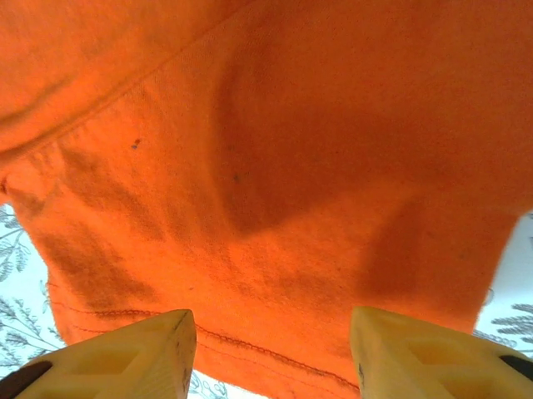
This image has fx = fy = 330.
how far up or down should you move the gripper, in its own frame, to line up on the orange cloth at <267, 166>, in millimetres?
up 38
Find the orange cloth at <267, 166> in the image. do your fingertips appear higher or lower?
Lower.
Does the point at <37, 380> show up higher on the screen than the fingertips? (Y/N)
N.
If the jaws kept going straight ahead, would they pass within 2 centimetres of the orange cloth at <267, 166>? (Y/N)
N.
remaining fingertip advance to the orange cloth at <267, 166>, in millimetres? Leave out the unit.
28
